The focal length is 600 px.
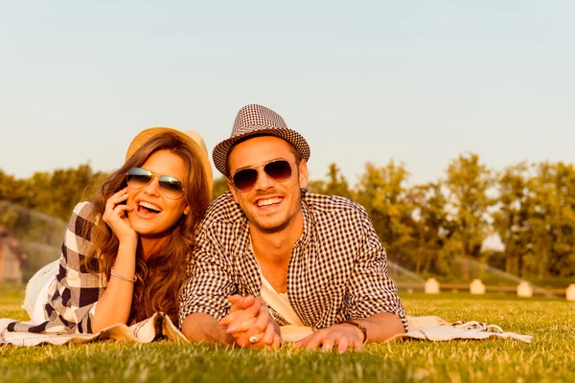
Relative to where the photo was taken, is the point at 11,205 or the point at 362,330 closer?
the point at 362,330

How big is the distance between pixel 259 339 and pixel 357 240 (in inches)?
68.6

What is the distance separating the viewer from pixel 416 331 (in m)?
5.27

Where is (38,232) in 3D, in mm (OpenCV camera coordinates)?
(-25513, 4178, 61969)

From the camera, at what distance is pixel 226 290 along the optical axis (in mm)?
5516

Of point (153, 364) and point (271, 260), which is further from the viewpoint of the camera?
point (271, 260)

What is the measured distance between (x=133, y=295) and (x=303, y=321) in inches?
68.2

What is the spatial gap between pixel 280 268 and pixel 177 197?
4.08 ft

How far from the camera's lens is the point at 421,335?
511cm

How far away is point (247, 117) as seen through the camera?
18.3 ft

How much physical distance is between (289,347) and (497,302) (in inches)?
661

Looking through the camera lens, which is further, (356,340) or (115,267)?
(115,267)

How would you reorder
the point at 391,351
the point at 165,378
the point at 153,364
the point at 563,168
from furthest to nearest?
the point at 563,168 → the point at 391,351 → the point at 153,364 → the point at 165,378

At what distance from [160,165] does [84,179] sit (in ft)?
205

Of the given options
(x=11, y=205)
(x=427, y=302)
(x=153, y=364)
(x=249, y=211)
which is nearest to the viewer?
(x=153, y=364)

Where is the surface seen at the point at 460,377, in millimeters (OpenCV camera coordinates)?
(876, 944, 3059)

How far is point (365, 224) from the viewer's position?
5.81m

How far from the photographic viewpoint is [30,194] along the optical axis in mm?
67625

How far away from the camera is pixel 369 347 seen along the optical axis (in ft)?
14.6

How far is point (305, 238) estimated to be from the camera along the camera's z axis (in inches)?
221

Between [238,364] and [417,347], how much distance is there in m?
1.70

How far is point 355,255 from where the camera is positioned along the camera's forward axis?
5551 millimetres

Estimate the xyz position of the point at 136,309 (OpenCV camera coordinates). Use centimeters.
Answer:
(-153, 120, 613)
